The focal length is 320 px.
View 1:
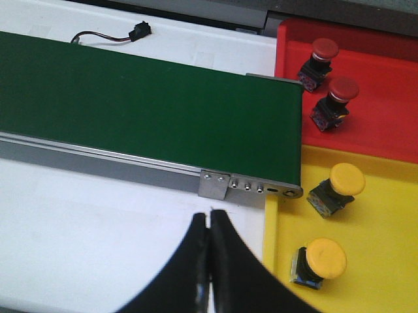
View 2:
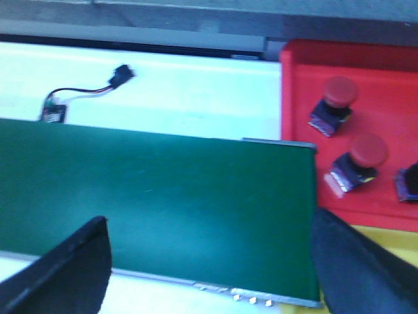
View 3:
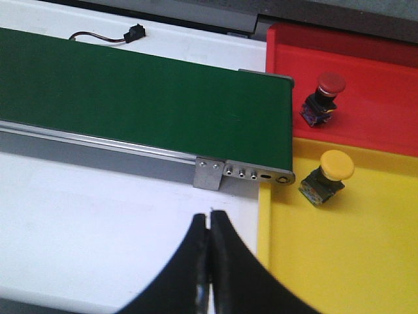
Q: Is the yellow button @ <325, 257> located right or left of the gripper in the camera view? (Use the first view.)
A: right
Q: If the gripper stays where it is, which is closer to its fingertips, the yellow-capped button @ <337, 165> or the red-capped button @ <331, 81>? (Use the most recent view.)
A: yellow-capped button
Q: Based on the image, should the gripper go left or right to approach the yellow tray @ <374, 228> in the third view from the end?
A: right
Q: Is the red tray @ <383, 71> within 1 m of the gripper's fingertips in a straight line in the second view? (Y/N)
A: Y.
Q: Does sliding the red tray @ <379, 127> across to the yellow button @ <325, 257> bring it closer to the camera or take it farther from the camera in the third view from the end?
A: closer
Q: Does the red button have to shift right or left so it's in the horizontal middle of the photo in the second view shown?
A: left
